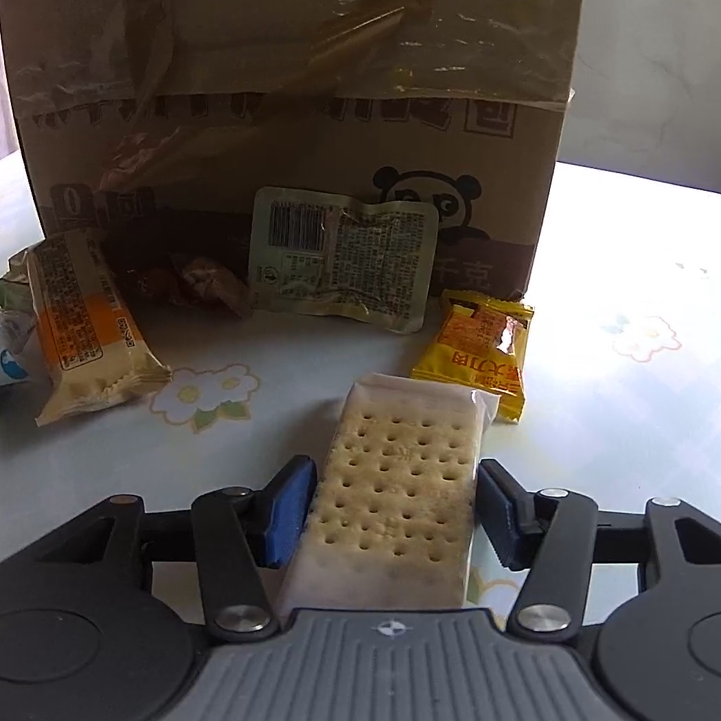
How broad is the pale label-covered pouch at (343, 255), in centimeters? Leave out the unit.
5.4
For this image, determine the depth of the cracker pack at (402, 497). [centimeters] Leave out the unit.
12.3
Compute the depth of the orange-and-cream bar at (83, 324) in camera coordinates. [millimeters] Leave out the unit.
178
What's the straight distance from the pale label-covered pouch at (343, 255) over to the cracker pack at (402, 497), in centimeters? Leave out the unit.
13.2
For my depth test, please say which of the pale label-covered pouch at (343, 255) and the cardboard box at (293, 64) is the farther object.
pale label-covered pouch
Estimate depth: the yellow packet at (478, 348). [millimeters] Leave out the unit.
205
